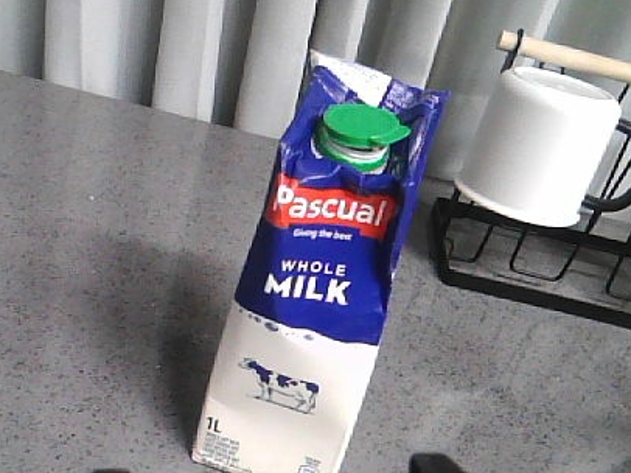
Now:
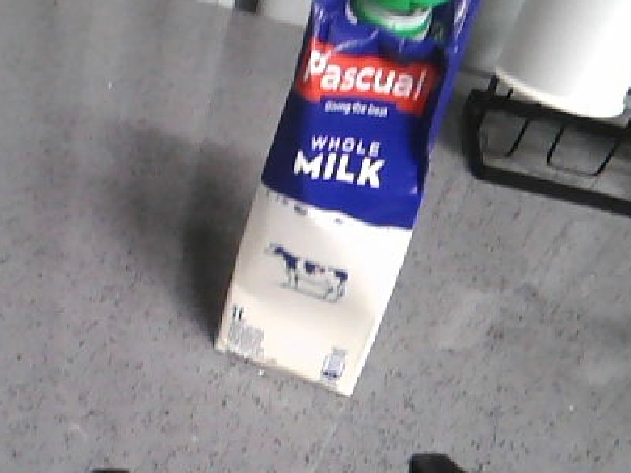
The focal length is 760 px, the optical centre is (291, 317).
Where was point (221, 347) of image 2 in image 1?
[197, 458]
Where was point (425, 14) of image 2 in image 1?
[383, 151]
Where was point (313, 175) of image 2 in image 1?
[283, 294]
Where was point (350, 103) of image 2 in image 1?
[316, 230]
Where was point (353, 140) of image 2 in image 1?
[320, 263]
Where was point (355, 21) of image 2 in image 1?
[319, 157]
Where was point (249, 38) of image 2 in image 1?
[226, 151]
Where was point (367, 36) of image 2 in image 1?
[330, 171]
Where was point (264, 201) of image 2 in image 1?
[238, 318]
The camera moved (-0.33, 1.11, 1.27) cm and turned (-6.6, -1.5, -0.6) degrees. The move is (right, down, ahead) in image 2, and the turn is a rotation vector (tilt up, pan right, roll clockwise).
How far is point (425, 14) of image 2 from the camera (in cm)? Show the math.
In image 1: (383, 151)
Lens distortion: small
Corrected for the turn = (383, 151) rotated by (6.6, 1.5, 0.6) degrees = (409, 57)
Shift in y = 57 - 14 = 43 px
Pixels from centre = 57 - 317 = -260 px
Depth = (focal length × move down - pixels from centre × move ahead) / shift = (760 × 1.11 - (-260) × 1.27) / 43 = (843.6 - (-330.2)) / 43 = 1173.8 / 43 = 27.3 cm
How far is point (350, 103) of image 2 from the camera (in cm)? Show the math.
In image 1: (316, 230)
Lens distortion: small
Corrected for the turn = (316, 230) rotated by (6.6, 1.5, 0.6) degrees = (338, 140)
Shift in y = 140 - 103 = 37 px
Pixels from centre = 140 - 317 = -177 px
Depth = (focal length × move down - pixels from centre × move ahead) / shift = (760 × 1.11 - (-177) × 1.27) / 37 = (843.6 - (-224.79)) / 37 = 1068.39 / 37 = 28.9 cm
